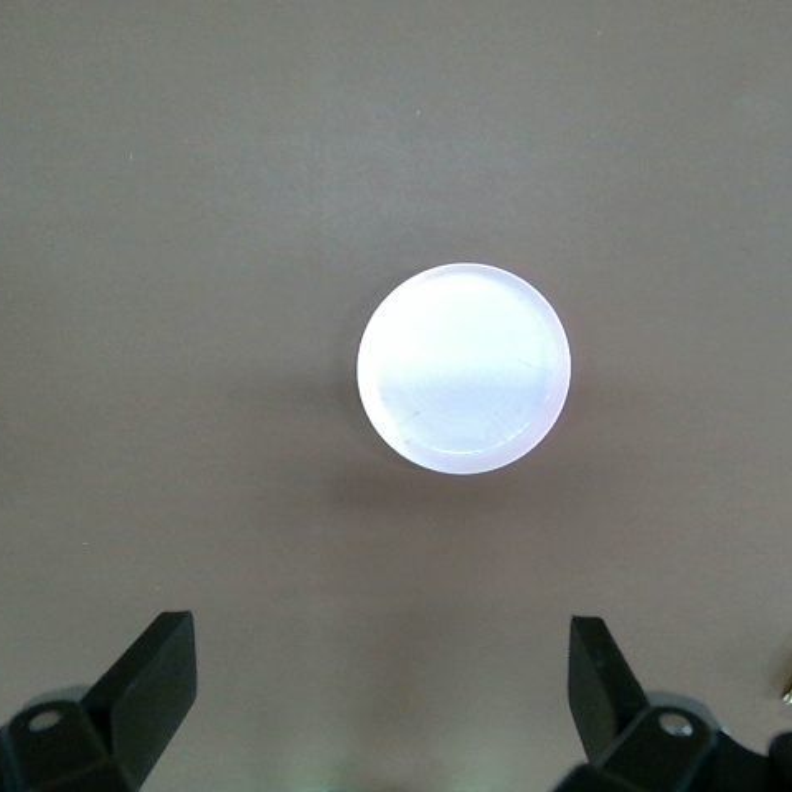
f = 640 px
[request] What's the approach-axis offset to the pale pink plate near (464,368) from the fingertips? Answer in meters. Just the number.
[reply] 0.409
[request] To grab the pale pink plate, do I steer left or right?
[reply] right
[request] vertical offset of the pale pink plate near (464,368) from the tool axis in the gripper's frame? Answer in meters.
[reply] 0.039 up
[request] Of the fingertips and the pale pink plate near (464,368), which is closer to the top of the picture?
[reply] the pale pink plate near (464,368)
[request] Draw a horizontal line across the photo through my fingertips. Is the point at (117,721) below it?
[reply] yes
